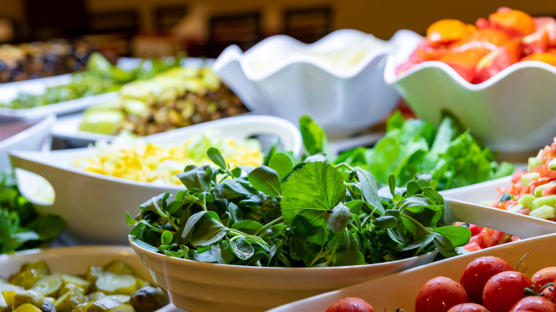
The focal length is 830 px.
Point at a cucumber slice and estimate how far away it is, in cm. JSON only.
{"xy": [115, 283], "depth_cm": 65.9}
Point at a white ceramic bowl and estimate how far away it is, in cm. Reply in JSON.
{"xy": [121, 194], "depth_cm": 67.6}
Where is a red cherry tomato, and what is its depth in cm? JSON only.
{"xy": [481, 275], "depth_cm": 48.8}
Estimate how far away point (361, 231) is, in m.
0.52
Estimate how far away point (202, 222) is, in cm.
51.8
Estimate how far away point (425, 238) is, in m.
0.52
